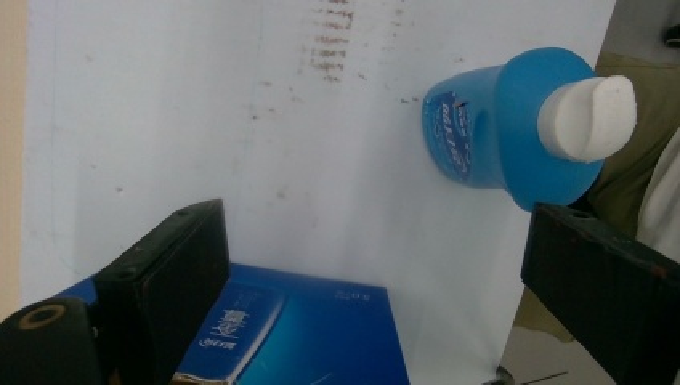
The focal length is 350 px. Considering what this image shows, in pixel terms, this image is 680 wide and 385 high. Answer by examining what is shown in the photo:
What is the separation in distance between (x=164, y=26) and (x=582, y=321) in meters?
0.366

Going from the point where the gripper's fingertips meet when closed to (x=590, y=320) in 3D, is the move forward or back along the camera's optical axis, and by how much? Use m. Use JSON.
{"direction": "back", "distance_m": 0.040}

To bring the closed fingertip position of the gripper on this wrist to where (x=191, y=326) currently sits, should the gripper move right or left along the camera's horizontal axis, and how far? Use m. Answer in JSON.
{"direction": "left", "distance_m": 0.043}

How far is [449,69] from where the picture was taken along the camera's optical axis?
0.336 metres

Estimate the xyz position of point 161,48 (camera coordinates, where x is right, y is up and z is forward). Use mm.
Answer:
(-164, 132, 317)

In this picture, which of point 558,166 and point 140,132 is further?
point 140,132

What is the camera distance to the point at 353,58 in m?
0.329

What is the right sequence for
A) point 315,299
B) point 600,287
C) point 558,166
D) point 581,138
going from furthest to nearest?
1. point 315,299
2. point 558,166
3. point 581,138
4. point 600,287

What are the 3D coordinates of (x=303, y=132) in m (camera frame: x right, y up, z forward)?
(-0.035, 0.058, 0.333)

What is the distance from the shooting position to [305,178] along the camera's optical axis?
34.0 centimetres

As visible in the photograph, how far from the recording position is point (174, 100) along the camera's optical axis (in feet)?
1.067

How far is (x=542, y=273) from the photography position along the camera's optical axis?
89mm

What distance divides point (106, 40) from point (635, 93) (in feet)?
1.982

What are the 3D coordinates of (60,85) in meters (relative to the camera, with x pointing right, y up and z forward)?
(-0.261, 0.100, 0.322)

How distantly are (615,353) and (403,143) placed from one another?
0.945ft

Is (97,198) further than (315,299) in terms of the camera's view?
Yes

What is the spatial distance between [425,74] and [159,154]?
0.268m

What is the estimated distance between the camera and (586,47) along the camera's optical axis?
0.324m

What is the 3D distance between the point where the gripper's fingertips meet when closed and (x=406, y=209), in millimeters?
242

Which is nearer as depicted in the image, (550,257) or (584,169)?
(550,257)

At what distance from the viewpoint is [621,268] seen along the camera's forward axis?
0.217 feet

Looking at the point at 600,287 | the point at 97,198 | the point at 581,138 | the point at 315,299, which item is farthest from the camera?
the point at 97,198

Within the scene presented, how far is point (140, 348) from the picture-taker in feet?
0.208

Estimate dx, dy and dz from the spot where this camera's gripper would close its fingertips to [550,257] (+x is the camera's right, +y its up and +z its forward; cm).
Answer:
(4.3, -0.9, -2.7)

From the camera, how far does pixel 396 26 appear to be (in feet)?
1.078

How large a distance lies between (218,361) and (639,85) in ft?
1.854

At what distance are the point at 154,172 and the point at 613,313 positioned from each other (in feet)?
1.176
